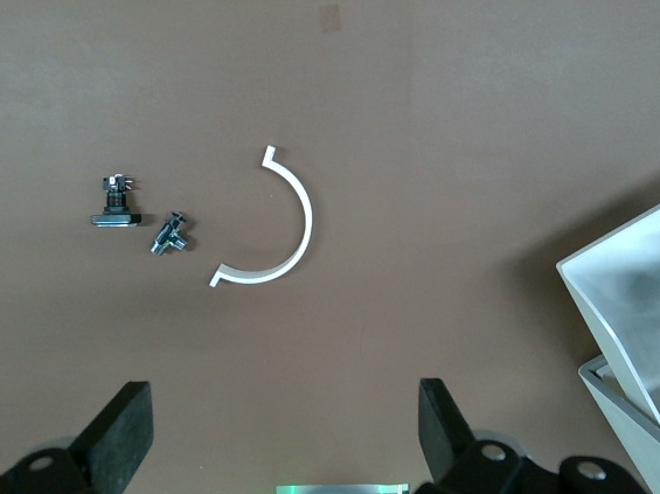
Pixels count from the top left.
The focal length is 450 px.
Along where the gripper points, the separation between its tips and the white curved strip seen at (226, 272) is 16.5 inches.
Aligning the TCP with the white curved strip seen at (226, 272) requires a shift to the left.
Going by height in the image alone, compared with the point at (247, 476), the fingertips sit higher.
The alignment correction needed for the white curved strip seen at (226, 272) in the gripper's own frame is 4.2 inches to the left and 1.7 inches down.
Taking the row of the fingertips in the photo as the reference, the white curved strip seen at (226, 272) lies above it.
